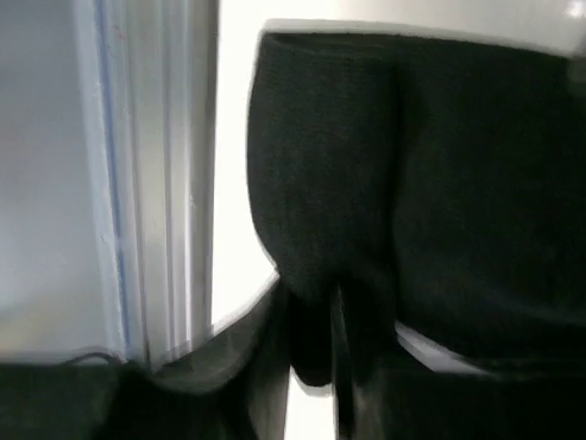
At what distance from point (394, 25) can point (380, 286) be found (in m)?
0.072

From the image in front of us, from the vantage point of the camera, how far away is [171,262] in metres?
0.250

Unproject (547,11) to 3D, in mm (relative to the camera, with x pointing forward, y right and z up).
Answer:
(100, 57, 47)

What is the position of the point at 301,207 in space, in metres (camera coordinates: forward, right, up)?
(0.121, 0.002, 0.003)

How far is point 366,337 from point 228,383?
0.097 ft

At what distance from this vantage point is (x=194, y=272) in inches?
9.40

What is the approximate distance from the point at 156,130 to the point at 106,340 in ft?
0.615

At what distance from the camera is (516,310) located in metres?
0.111

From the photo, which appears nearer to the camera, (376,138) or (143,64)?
(376,138)

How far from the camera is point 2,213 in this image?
42.6 cm

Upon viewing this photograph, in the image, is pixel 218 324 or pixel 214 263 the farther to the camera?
pixel 214 263

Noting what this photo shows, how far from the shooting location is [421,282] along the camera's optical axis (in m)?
0.125

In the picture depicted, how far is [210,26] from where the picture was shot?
0.584ft

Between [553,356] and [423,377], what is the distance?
0.323ft

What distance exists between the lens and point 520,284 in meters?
0.108

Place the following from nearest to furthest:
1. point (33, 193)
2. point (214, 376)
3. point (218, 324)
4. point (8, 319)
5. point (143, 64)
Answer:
point (214, 376), point (218, 324), point (143, 64), point (33, 193), point (8, 319)

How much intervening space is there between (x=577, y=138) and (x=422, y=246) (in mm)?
45

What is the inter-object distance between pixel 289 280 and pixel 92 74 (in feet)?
0.579

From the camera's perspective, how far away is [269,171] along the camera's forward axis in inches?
4.77

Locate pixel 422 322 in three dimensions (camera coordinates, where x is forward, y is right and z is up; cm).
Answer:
(12.9, 3.6, -2.9)

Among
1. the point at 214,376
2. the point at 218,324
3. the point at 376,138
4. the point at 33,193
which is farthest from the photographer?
the point at 33,193

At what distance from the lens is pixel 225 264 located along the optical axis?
0.715 ft

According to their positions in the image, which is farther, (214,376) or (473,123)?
(473,123)
